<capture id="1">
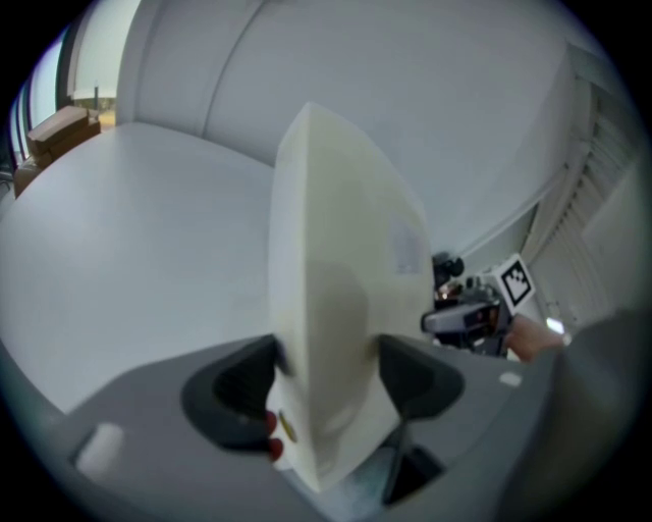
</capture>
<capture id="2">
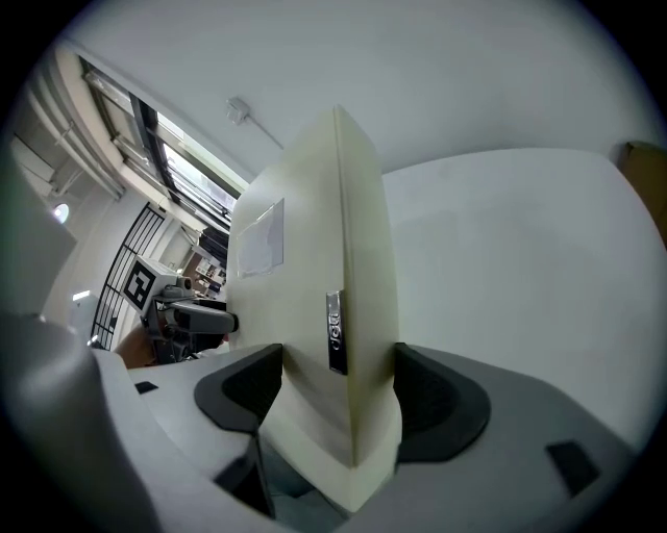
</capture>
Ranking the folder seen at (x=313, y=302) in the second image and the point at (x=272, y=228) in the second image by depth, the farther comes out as the point at (x=272, y=228) in the second image.
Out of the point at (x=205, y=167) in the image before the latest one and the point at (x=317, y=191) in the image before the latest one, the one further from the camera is the point at (x=205, y=167) in the image before the latest one.
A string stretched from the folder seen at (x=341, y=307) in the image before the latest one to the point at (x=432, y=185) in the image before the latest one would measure 82.3 cm.
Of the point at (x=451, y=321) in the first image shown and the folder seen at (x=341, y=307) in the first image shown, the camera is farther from the point at (x=451, y=321) in the first image shown.
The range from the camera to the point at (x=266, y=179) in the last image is 15.1 cm.
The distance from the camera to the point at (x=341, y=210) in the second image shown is 9.4 cm.
